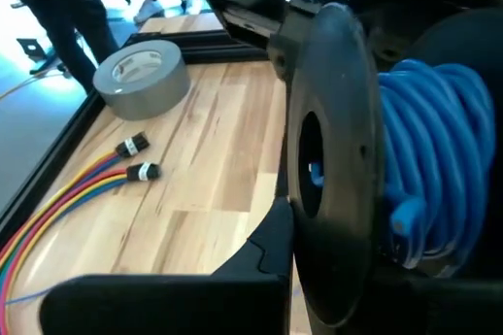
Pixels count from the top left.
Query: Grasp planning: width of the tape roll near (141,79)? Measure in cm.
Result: 12.6 centimetres
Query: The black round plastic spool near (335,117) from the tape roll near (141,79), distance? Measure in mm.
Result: Around 436 millimetres, point to point.
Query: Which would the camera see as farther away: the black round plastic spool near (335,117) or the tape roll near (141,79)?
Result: The more distant is the tape roll.
